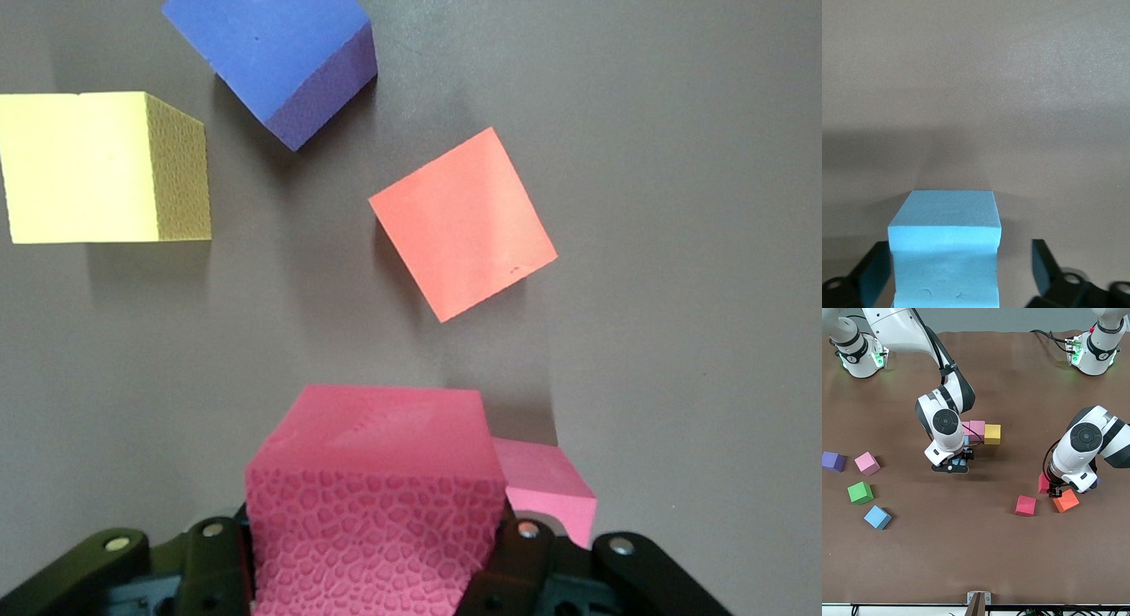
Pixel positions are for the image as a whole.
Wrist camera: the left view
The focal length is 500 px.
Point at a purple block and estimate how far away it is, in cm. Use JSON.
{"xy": [289, 58], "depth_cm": 19.9}
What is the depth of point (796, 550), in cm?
30.3
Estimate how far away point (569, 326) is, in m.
0.279
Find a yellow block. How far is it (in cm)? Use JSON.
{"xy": [103, 166], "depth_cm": 20.4}
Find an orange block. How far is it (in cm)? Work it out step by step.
Pixel: (462, 239)
Endpoints: (429, 163), (502, 289)
Size in the image = sqrt((502 - 429)^2 + (289 - 163)^2) = 146 px
True size ≈ 6.2 cm
Depth = focal length * true size / size in the image = 500 * 6.2 / 146 = 21.2 cm
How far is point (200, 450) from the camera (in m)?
0.286
